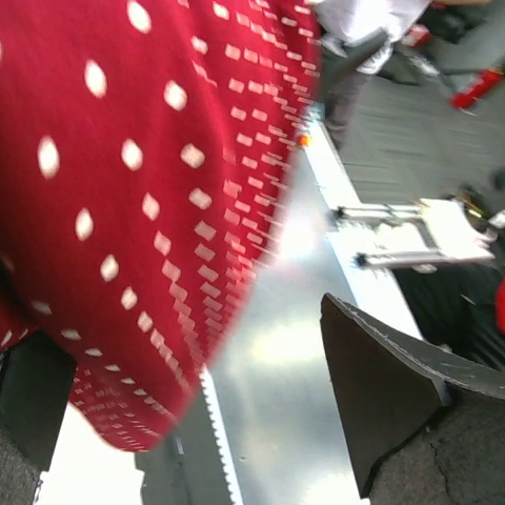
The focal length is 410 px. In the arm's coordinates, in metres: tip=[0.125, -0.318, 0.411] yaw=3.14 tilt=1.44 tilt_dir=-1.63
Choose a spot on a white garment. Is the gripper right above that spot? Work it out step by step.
White garment: at (349, 21)
Spot straight below the gripper: (74, 442)
Error right in the picture ≈ 0.191 m
Error up in the picture ≈ 0.388 m
Picture right, in the arm's axes = (cos(yaw), sin(yaw)) = (cos(3.14), sin(3.14)) = (-1.000, 0.002)
Picture up, in the arm's axes = (-sin(yaw), cos(yaw)) = (-0.002, -1.000)
Move = error right * picture right + error up * picture up = 0.191 * (-1.000, 0.002) + 0.388 * (-0.002, -1.000) = (-0.192, -0.388) m
New position = tip + move = (0.125, -0.318) + (-0.192, -0.388) = (-0.067, -0.706) m
Distance to move = sqrt((-0.192)^2 + (-0.388)^2) = 0.433 m
Lined up (within 0.02 m)? 0.433 >= 0.02, so no
